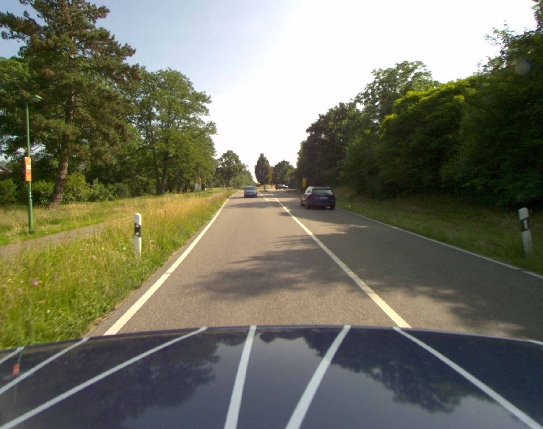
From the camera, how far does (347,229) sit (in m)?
10.7

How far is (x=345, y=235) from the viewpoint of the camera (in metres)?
9.44

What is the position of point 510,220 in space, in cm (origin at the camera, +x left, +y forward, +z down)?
(-840, 1050, 15)

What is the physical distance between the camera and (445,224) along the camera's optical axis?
11.8 meters

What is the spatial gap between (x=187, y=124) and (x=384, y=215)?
31.5 metres

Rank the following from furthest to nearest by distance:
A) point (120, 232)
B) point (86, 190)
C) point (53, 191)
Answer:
point (86, 190), point (53, 191), point (120, 232)

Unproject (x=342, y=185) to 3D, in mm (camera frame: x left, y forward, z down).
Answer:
(-9967, 40070, -4237)

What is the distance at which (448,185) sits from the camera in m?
16.4

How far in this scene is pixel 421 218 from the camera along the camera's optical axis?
561 inches

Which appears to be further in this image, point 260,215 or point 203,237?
point 260,215

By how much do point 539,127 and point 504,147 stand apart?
1.04 m

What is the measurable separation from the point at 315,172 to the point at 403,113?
36774 millimetres

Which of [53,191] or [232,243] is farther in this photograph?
[53,191]

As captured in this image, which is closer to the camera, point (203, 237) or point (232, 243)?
point (232, 243)

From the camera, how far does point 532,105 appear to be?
31.8 ft

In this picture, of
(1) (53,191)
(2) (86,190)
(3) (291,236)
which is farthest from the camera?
(2) (86,190)

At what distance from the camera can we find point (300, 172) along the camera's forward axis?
200 feet

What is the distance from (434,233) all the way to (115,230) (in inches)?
386

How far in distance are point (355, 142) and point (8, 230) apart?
30.9m

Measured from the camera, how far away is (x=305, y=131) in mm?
44407

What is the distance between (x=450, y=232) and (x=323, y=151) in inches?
1222

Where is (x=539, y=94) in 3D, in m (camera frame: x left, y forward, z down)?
(-8.39, 9.00, -3.79)

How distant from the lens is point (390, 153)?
18473 mm
